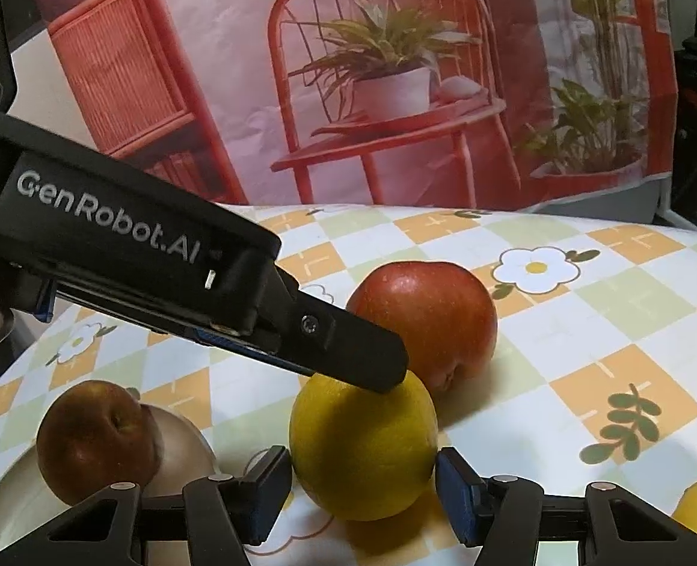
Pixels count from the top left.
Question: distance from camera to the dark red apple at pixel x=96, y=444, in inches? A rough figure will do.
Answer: approximately 7 inches

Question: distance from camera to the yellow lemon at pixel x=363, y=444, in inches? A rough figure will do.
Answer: approximately 5 inches

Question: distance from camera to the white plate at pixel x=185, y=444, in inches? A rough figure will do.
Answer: approximately 8 inches

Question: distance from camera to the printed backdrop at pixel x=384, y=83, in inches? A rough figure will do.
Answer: approximately 29 inches

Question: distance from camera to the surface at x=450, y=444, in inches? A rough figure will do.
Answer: approximately 7 inches

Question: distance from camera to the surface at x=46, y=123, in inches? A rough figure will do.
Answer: approximately 35 inches

